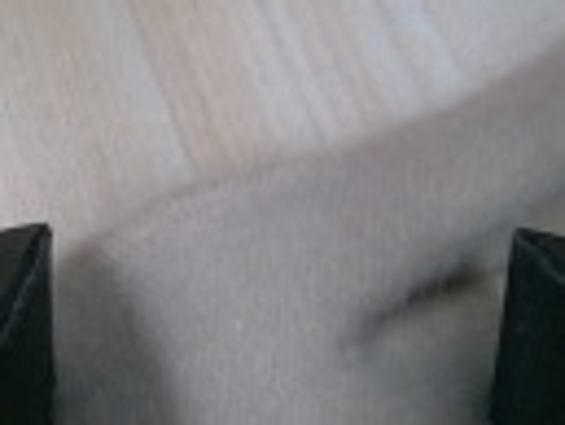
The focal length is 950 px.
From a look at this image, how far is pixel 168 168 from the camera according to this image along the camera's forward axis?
12.9 cm

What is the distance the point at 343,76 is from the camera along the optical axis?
0.13 m

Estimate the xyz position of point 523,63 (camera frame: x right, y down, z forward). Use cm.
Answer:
(3.3, -2.1, 13.6)

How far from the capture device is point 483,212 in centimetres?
10.2

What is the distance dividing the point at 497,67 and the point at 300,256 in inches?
2.04

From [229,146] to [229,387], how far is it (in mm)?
44

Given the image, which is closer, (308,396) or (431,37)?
(308,396)

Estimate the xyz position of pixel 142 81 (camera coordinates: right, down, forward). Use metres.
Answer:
(-0.020, -0.018, 0.130)

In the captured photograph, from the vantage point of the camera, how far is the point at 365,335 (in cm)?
10.0

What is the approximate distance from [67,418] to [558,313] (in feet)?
0.16

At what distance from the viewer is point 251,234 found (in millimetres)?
100

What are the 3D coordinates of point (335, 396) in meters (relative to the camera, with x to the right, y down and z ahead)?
(0.005, 0.019, 0.097)

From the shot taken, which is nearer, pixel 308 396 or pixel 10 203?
pixel 308 396

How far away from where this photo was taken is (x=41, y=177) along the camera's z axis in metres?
0.13

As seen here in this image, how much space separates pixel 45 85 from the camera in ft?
0.42

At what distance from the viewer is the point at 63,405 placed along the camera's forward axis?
9.6 centimetres

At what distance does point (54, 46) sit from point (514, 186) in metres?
0.07

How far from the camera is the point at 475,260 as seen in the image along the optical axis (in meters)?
0.10
